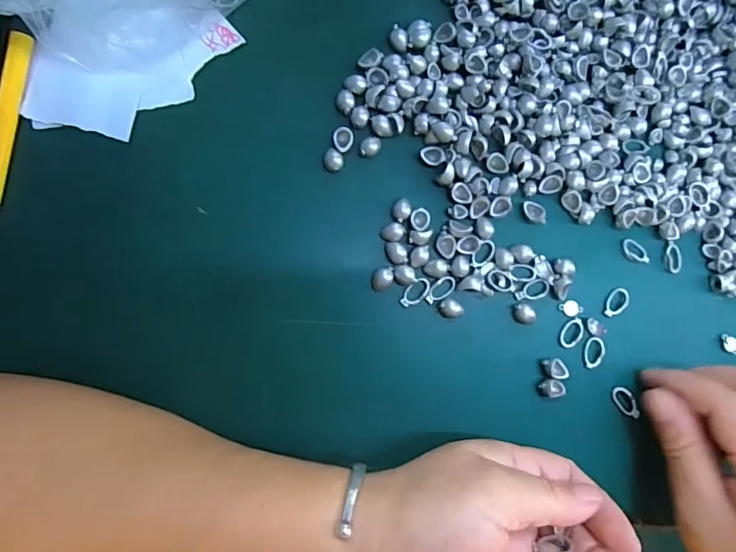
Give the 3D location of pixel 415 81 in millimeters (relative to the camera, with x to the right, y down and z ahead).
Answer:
(25, -104, 251)

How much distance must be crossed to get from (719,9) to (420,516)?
0.30 metres

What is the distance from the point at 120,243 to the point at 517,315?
201 mm

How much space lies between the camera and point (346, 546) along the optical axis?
19.2 centimetres

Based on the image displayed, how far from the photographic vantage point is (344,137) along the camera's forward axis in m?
0.24

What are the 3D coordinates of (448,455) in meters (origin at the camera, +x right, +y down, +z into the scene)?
(0.034, 0.076, 0.208)

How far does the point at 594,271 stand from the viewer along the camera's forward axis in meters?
0.26

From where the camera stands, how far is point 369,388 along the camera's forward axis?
0.24m

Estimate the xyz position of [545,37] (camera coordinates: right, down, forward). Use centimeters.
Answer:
(9.8, -13.1, 25.6)

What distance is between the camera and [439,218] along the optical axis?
0.25m

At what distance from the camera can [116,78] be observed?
0.773ft

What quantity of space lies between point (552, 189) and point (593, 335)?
8.2 cm

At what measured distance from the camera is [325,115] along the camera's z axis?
24.9 centimetres

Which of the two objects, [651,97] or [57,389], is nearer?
[57,389]

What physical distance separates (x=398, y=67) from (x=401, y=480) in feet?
0.65

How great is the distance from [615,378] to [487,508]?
0.12m

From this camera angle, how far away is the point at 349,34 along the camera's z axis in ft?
0.84

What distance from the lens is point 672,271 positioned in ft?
0.87

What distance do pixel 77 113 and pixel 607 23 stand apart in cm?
28.0
